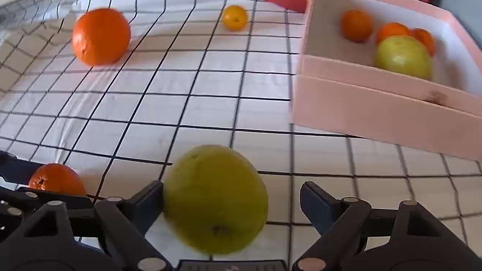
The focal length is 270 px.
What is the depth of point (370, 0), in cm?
29.1
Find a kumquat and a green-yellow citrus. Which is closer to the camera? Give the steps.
Kumquat: at (235, 18), depth ≈ 32.2 cm
Green-yellow citrus: at (216, 199), depth ≈ 9.8 cm
Compare the depths: 9.8 < 32.2
Closer: green-yellow citrus
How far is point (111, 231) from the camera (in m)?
0.066
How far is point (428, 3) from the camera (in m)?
0.287
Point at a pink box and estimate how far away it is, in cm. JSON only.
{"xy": [392, 113], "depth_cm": 18.1}
